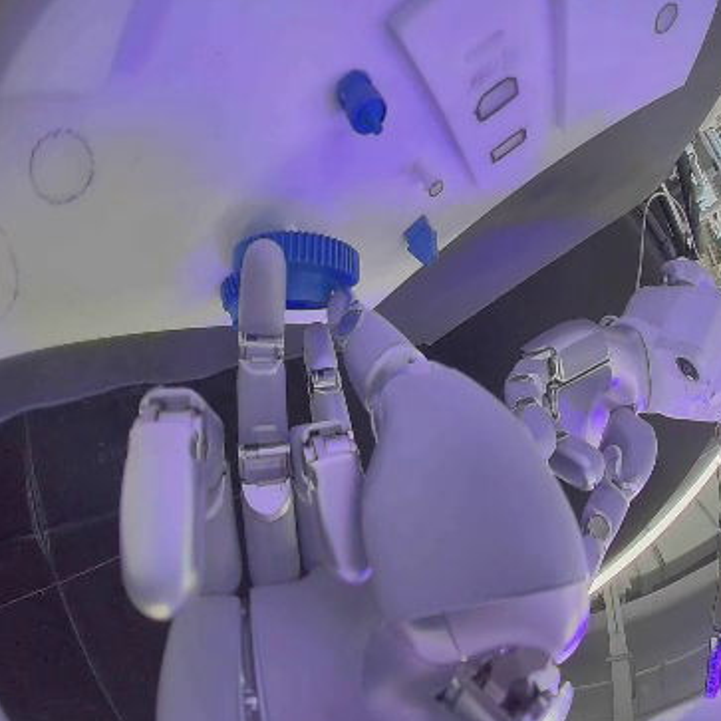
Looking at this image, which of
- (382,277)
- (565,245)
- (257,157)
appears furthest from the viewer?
(565,245)

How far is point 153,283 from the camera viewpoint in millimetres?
108

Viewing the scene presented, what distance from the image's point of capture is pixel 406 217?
0.168 meters

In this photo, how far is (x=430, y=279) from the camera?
28.5 cm

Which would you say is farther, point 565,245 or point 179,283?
point 565,245

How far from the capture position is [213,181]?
88 mm

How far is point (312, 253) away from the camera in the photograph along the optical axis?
116mm

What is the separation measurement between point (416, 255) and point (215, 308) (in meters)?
0.132

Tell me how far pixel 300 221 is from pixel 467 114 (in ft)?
0.297

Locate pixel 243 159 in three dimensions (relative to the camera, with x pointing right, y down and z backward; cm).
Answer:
(-4.5, -6.1, -8.7)

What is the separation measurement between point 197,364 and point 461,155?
22.4 cm

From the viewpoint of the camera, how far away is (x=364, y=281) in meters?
0.220

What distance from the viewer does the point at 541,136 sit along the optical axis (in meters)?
0.123

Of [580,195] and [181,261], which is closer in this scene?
[181,261]

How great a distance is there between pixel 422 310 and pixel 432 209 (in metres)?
0.218

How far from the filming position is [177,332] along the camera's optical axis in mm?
151

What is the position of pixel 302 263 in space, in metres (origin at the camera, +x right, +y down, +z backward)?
(-0.025, -0.034, -0.114)
